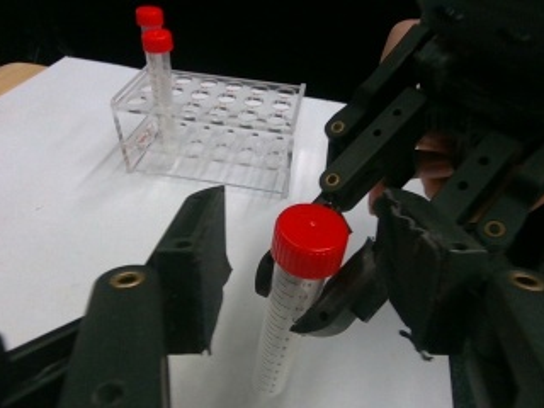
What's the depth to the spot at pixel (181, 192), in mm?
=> 330mm.
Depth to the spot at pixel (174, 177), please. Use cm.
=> 34.4cm.
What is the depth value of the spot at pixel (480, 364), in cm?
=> 6.5cm.
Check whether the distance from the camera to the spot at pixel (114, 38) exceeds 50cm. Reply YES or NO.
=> YES.
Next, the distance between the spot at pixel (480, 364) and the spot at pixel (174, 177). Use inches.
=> 12.2in.
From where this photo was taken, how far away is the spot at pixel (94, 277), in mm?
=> 259mm.
